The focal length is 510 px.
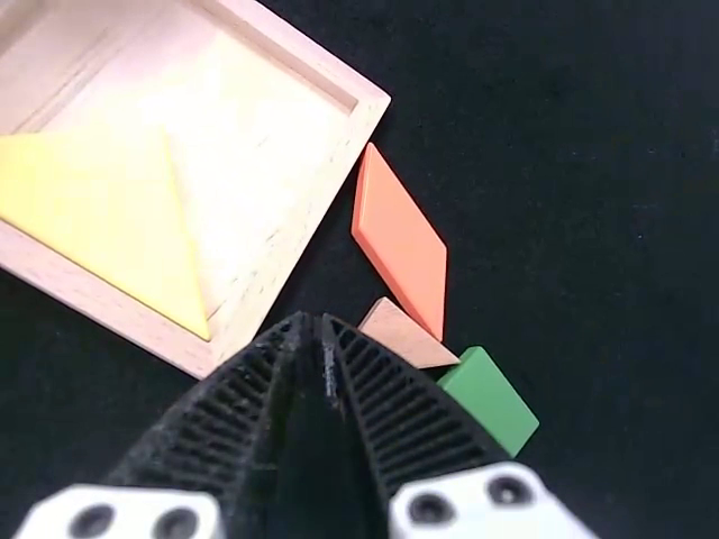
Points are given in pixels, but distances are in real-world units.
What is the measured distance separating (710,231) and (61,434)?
284 millimetres

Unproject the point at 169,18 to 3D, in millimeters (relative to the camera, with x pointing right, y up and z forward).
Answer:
(-63, 84, 177)

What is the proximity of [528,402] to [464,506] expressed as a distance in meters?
0.13

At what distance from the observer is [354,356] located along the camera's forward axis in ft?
0.40

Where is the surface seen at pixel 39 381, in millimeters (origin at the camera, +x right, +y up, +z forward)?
(-85, -32, 139)

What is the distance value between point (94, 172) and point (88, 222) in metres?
0.02

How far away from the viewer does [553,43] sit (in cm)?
24.6

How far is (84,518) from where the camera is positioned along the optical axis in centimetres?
7.3

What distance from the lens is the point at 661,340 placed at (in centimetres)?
22.1

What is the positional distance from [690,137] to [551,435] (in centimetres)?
17.9

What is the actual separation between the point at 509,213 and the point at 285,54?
0.11 meters

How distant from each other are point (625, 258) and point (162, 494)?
0.21 m

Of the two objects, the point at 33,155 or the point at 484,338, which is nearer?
the point at 33,155

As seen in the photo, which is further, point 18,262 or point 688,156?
point 688,156

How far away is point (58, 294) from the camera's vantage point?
5.55 inches

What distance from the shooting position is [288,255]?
0.17m

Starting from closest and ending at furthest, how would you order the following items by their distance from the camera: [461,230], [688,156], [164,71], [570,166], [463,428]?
[463,428] < [164,71] < [461,230] < [570,166] < [688,156]

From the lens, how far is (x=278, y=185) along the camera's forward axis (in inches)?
6.91

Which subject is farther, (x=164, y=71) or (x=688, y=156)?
(x=688, y=156)

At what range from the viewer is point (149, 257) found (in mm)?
151

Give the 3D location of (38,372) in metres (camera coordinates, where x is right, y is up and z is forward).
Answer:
(-0.086, -0.030, 0.140)

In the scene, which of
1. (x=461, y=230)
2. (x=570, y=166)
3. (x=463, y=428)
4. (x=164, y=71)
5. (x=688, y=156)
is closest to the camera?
(x=463, y=428)

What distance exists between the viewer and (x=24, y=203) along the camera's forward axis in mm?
143
